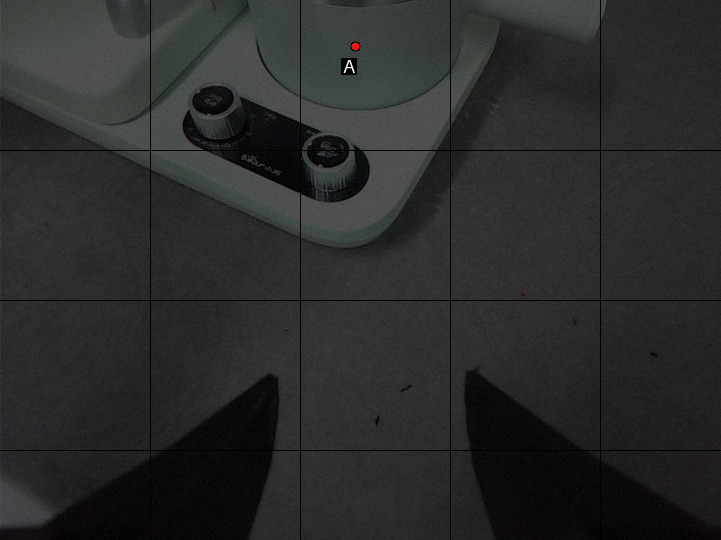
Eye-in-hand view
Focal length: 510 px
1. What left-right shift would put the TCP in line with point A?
For point A: 0.9 cm to the left.
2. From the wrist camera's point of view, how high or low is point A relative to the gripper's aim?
8.6 cm up in the tool frame.
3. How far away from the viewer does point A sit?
I'd estimate 31.0 cm.
